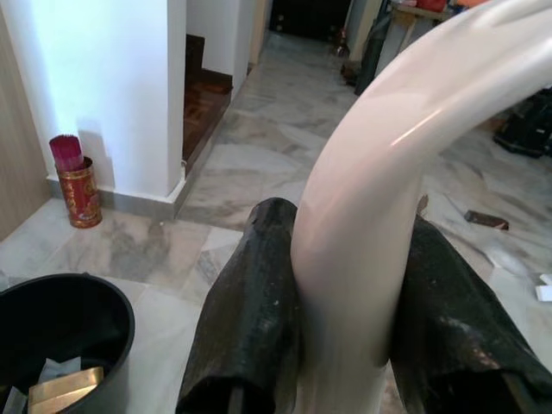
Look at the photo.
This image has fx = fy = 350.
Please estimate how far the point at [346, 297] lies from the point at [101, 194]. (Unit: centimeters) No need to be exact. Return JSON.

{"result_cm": 131}

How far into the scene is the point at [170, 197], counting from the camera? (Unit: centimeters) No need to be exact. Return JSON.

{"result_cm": 122}

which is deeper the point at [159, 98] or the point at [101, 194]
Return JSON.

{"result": "point at [101, 194]"}

